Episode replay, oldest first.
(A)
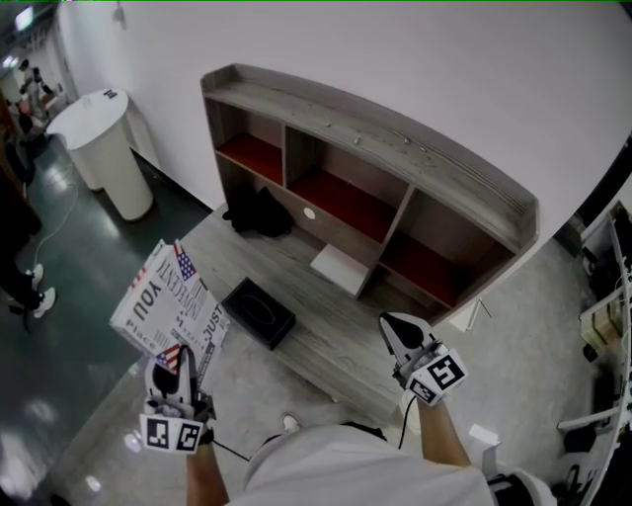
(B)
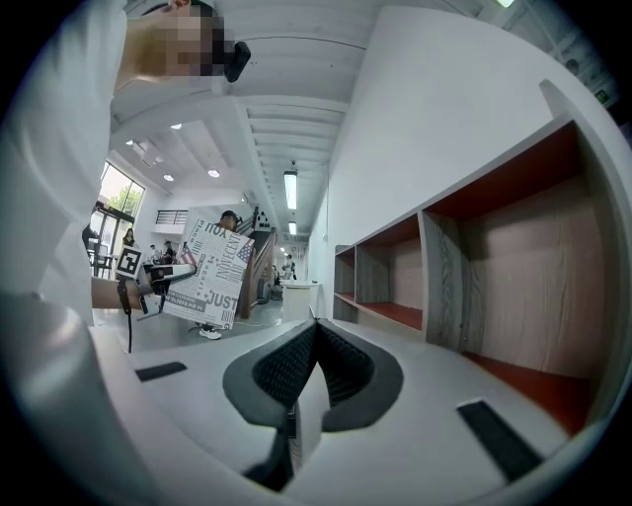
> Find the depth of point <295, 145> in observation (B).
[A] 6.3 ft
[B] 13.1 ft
A
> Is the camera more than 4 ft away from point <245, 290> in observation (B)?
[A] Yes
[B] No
A
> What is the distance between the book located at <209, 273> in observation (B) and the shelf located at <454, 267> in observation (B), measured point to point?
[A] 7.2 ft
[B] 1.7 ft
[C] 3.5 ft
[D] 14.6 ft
B
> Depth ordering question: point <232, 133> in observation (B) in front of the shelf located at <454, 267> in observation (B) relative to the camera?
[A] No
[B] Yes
A
